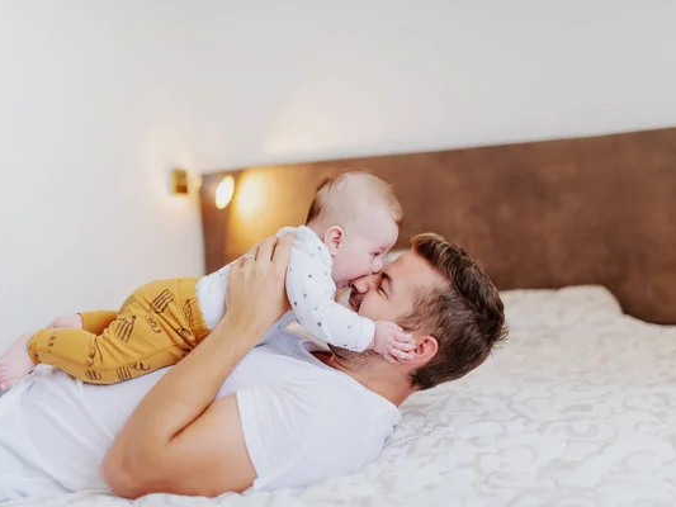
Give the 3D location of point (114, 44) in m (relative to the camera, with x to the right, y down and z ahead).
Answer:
(-0.92, -0.86, 2.88)

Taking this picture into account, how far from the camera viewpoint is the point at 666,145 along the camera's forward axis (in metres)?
2.78

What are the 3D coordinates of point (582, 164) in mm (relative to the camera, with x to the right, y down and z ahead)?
(1028, -375, 2881)

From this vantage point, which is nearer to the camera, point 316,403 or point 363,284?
point 316,403

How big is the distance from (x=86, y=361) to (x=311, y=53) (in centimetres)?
237

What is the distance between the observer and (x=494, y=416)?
4.90 feet

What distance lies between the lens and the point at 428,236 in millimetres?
1443

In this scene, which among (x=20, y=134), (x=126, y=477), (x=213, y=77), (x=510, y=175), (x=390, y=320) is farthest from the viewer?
(x=213, y=77)

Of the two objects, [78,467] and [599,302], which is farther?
[599,302]

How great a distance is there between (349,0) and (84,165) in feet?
4.78

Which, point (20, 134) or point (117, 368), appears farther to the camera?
point (20, 134)

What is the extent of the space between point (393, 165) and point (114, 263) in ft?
4.19

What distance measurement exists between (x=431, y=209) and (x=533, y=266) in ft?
1.65

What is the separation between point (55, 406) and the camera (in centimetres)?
131

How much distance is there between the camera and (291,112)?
340 cm

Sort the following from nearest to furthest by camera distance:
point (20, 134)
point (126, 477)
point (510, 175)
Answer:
point (126, 477)
point (20, 134)
point (510, 175)

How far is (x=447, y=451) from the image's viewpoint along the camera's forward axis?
1277mm

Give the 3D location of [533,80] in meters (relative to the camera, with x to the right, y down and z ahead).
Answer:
(0.86, -0.76, 3.03)

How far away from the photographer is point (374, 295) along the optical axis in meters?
1.39

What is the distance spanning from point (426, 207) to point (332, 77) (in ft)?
2.63

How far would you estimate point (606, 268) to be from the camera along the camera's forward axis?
286 centimetres

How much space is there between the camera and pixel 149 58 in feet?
10.3

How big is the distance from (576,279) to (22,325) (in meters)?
2.15
